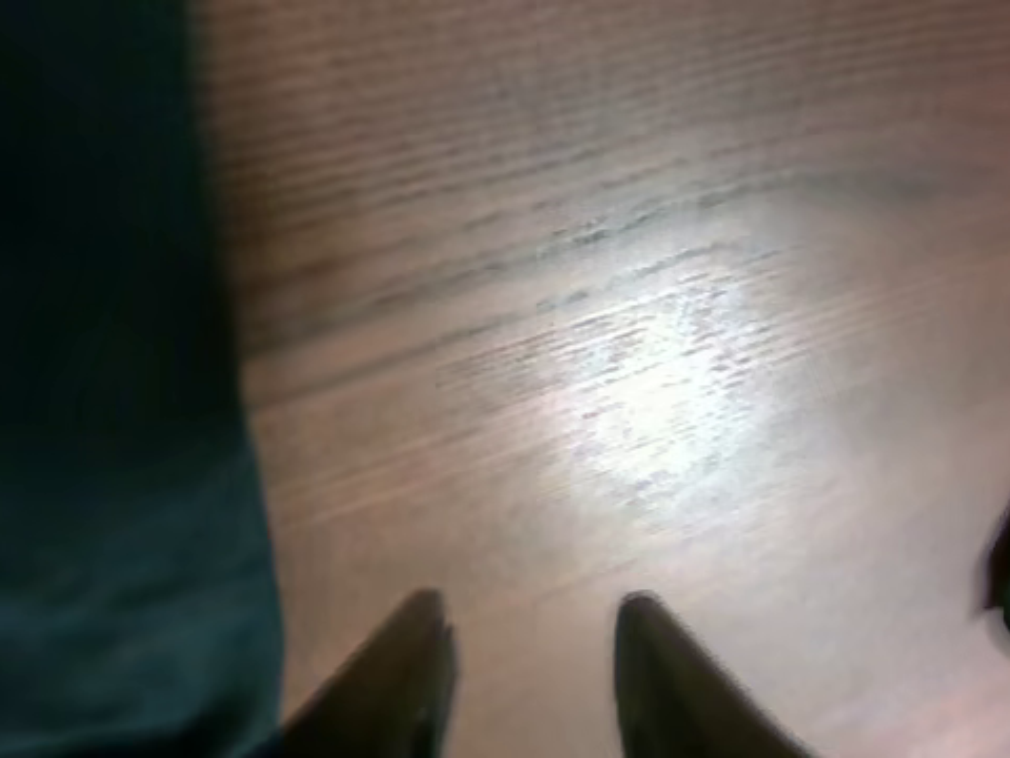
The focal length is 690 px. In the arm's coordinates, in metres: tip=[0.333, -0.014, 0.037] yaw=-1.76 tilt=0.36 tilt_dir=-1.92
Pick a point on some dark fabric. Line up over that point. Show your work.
Dark fabric: at (70, 611)
Where the gripper would land: (447, 450)
Gap right in the picture ≈ -0.070 m
Gap up in the picture ≈ -0.018 m
Picture right, in the arm's axes = (cos(yaw), sin(yaw)) = (cos(-1.76), sin(-1.76)) = (-0.188, -0.982)
Picture up, in the arm's axes = (-sin(yaw), cos(yaw)) = (0.982, -0.188)
Move = gap right * picture right + gap up * picture up = -0.070 * (-0.188, -0.982) + (-0.018) * (0.982, -0.188) = (-0.005, 0.072) m
Target = tip + move = (0.333, -0.014) + (-0.005, 0.072) = (0.328, 0.058) m
Length of the move = sqrt((-0.005)^2 + 0.072^2) = 0.072 m
Lined up to begin with (within 0.02 m)? 0.072 >= 0.02, so no
